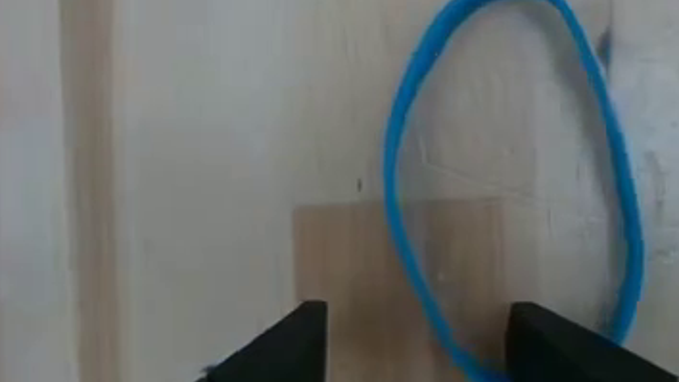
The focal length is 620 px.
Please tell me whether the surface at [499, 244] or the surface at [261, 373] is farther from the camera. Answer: The surface at [499, 244].
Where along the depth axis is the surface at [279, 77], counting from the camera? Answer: Roughly 11.0 centimeters.
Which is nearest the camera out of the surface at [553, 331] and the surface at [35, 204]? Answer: The surface at [553, 331].
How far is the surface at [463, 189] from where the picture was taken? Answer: Roughly 10.5 centimeters.
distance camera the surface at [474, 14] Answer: Roughly 10.5 centimeters.
